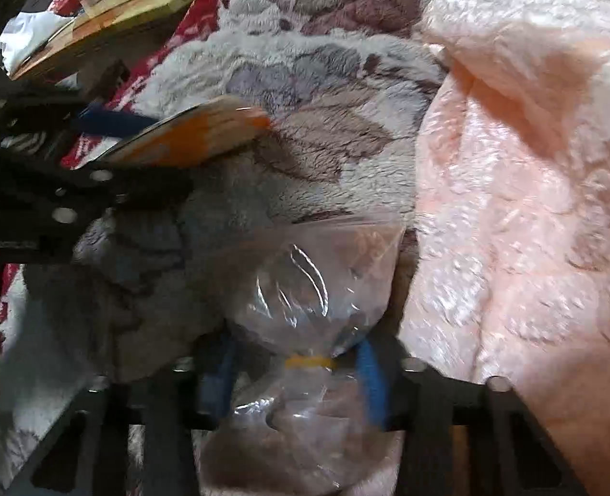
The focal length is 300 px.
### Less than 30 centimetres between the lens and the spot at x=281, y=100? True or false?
True

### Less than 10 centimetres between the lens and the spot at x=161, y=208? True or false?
False

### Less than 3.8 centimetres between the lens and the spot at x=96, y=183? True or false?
False

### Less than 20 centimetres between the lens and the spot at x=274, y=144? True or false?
True

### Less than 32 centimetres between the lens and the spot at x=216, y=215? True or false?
True

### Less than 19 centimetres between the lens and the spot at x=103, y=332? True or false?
True

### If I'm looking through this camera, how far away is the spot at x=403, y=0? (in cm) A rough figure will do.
19

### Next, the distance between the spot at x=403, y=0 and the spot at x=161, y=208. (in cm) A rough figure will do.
27

